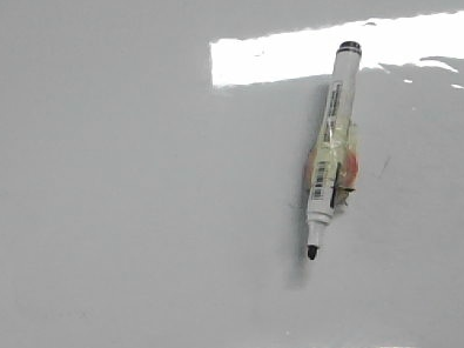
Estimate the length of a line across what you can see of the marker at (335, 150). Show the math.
Actual size ~ 2.3 cm
Endpoints: (312, 149), (352, 152)
Size in the image = sqrt((352 - 312)**2 + (152 - 149)**2) = 40 px
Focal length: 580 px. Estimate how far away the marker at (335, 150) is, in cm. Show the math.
Distance from the camera = focal length * actual size / size in the image = 580 * 2.3 / 40 = 33.4 cm
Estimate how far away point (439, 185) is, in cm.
35.1
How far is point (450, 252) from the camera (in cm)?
33.9
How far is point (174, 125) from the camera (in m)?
0.369
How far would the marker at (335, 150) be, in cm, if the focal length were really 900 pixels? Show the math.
Distance from the camera = focal length * actual size / size in the image = 900 * 2.3 / 40 = 51.8 cm
